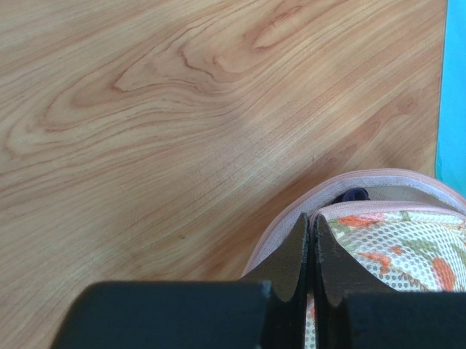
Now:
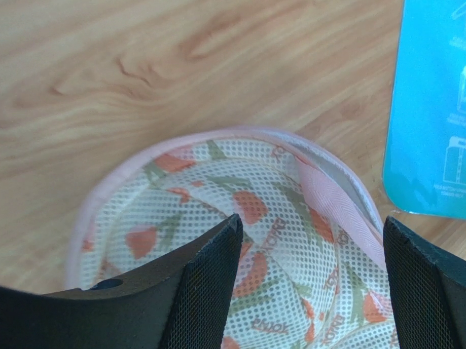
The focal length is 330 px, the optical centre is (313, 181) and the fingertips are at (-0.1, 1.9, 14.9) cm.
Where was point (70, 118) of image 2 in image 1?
[132, 117]
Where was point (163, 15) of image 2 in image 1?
[225, 0]
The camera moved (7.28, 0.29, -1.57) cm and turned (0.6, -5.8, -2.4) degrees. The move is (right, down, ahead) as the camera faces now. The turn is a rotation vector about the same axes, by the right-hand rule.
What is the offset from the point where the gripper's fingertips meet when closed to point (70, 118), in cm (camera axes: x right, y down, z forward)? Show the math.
In image 1: (132, 117)
Lens distortion: small
With the camera's turn undone = (132, 117) rotated by (-0.6, 5.8, 2.4) degrees = (176, 117)
Shift in x = 176 - 70 = 106 px
Pixels from centre = 176 - 313 = -137 px
Depth = (focal length · move right - pixels from centre · move ahead) / shift = (330 · 7.28 - (-137) · (-1.57)) / 106 = (2402.4 - 215.09) / 106 = 2187.31 / 106 = 20.6 cm
Right of the camera ≈ -15.4 cm
Down from the camera ≈ -4.0 cm
Offset = (right, down, depth) - fingertips = (-15.4, -4.0, 20.6) - (-0.1, 1.9, 14.9) = (-15.3, -5.9, 5.7) cm
Between the fingers? no
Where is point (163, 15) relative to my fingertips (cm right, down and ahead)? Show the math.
In image 1: (225, 0)
Lens distortion: small
With the camera's turn undone = (225, 0) rotated by (-0.6, 5.8, 2.4) degrees = (268, 5)
Shift in x = 268 - 163 = 105 px
Pixels from centre = 268 - 313 = -45 px
Depth = (focal length · move right - pixels from centre · move ahead) / shift = (330 · 7.28 - (-45) · (-1.57)) / 105 = (2402.4 - 70.65) / 105 = 2331.75 / 105 = 22.2 cm
Right of the camera ≈ -10.2 cm
Down from the camera ≈ -11.3 cm
Offset = (right, down, depth) - fingertips = (-10.2, -11.3, 22.2) - (-0.1, 1.9, 14.9) = (-10.1, -13.2, 7.3) cm
Between the fingers? no
